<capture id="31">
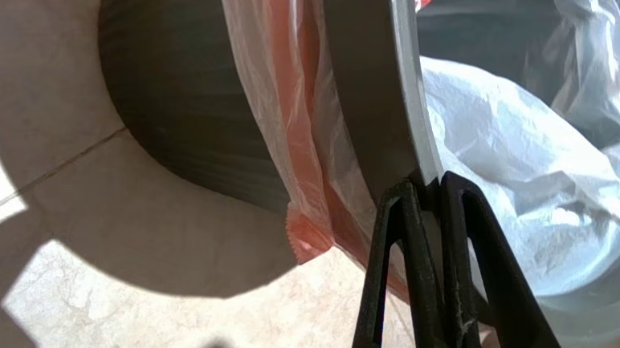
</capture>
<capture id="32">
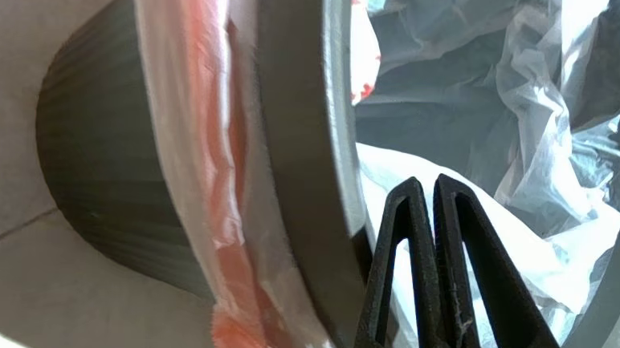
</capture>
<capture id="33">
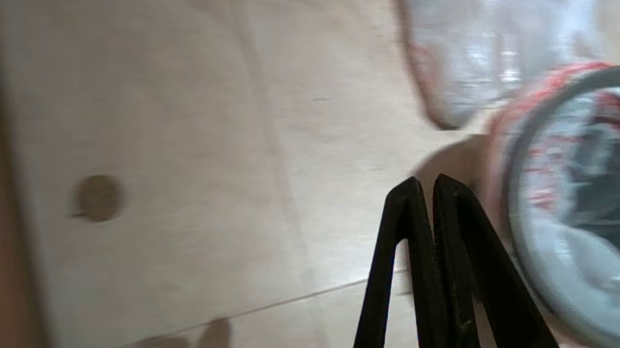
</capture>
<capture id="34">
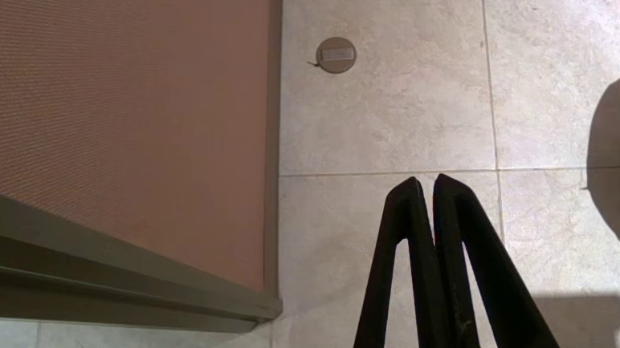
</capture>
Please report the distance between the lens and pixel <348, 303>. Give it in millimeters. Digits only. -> 687
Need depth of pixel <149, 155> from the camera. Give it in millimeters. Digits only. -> 389
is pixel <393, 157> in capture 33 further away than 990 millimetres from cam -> no
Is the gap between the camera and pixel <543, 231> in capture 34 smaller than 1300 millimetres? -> yes
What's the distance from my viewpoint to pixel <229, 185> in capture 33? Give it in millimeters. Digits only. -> 709
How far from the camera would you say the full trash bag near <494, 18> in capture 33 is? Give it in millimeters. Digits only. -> 674
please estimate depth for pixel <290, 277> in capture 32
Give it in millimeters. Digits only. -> 117
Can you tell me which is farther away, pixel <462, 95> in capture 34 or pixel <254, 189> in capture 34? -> pixel <462, 95> in capture 34
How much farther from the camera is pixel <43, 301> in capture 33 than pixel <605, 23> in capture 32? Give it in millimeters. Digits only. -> 408
